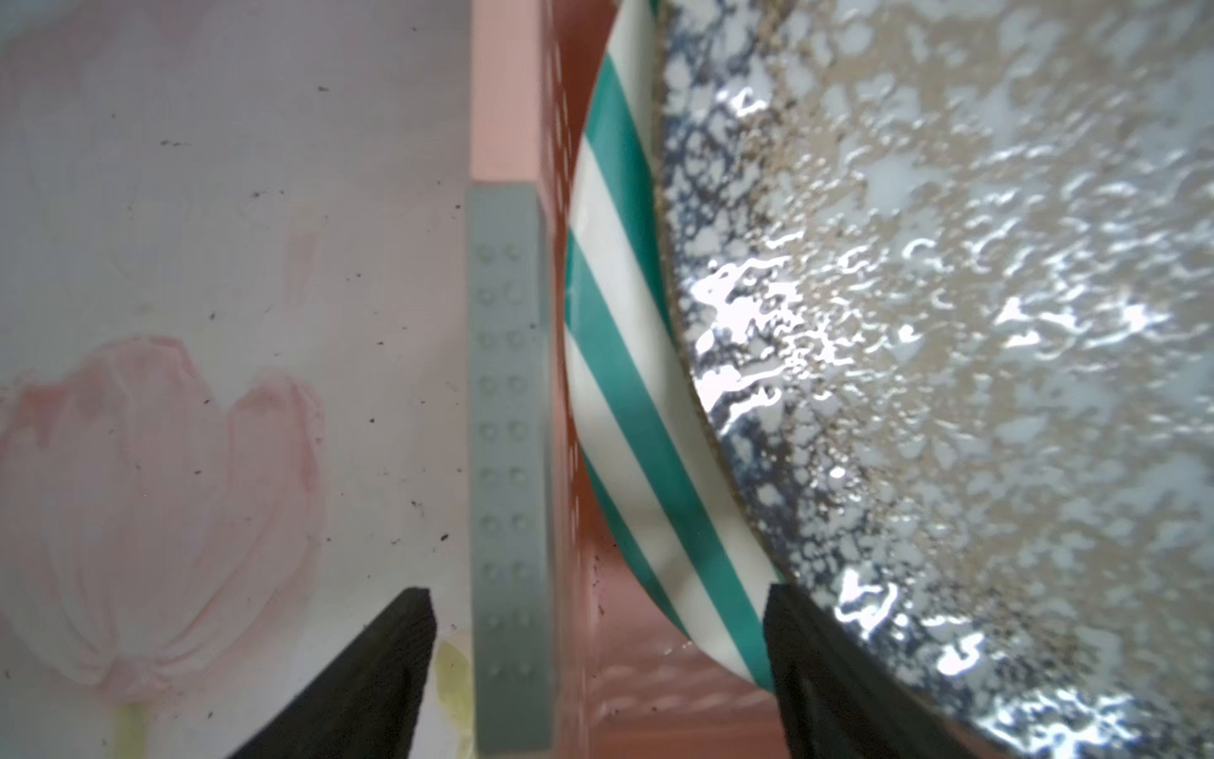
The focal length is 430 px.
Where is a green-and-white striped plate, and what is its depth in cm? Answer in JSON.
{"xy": [697, 560], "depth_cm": 11.5}
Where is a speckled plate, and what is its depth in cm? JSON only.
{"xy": [938, 172], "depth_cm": 9.0}
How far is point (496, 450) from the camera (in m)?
0.065
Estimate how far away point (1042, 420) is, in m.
0.101
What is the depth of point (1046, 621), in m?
0.093
